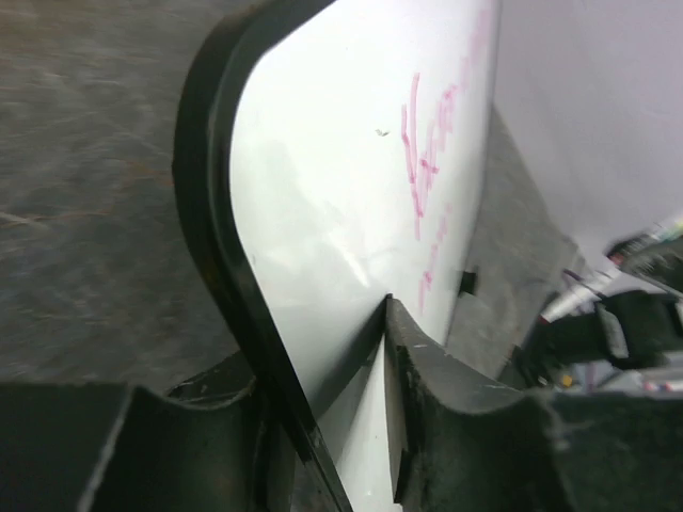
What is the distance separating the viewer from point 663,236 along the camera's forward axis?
0.286m

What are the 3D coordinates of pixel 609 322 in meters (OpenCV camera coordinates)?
(0.303, 0.076, 0.480)

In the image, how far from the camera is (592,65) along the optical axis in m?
0.655

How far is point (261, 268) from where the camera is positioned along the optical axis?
0.231 ft

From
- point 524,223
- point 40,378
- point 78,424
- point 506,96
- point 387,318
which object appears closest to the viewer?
point 78,424

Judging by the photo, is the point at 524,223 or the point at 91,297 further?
the point at 524,223

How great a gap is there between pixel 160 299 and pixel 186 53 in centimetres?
18.4

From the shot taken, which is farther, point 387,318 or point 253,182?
point 387,318

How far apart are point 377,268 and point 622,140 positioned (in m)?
0.720

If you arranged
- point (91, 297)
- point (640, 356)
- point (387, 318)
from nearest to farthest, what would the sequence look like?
point (387, 318) → point (91, 297) → point (640, 356)

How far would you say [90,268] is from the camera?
0.214m

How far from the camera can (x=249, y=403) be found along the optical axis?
6.5 cm

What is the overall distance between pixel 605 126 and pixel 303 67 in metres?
0.754

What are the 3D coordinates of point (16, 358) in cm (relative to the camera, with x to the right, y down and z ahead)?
(-14.7, 4.5, 18.3)

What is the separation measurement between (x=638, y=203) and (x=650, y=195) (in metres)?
0.020

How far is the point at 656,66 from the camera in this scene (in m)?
0.615

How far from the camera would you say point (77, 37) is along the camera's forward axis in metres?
0.249

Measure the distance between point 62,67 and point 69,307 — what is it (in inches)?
5.53

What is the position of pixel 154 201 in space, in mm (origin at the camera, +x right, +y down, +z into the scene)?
(-116, -33, 249)

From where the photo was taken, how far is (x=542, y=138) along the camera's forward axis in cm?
72.9

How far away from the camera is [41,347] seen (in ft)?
0.624

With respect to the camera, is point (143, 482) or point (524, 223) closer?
point (143, 482)

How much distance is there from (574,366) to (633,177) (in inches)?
14.28
